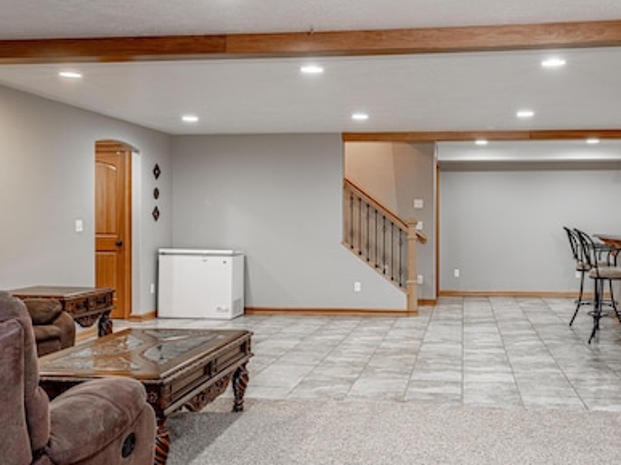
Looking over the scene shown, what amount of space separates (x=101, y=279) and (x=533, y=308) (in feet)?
19.1

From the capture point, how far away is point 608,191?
11850mm

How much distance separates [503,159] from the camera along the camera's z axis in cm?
1180

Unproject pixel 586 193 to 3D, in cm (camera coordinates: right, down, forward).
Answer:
(450, -64, 1189)

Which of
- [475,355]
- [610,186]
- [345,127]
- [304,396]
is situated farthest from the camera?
[610,186]

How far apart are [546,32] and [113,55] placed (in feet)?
8.72

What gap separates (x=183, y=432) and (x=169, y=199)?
605 cm

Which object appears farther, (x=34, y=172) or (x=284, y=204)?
(x=284, y=204)

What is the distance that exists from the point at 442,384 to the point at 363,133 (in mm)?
4825

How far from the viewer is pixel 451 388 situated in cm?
513

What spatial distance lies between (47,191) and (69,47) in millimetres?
2524

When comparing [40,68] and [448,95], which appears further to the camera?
[448,95]

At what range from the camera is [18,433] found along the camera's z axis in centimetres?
189

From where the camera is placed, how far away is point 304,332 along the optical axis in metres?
7.84

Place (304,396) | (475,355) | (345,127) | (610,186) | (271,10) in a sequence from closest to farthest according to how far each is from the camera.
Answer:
(271,10), (304,396), (475,355), (345,127), (610,186)

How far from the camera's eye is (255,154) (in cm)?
966

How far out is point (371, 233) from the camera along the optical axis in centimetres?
1001

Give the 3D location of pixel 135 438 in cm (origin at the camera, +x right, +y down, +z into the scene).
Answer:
(-59, 69, 245)

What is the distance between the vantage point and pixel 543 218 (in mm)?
11981

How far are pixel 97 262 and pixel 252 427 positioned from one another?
542cm

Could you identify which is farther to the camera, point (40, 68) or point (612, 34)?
point (40, 68)

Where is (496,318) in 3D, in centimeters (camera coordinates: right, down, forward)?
(234, 108, 914)

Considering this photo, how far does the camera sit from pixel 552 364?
6.00m
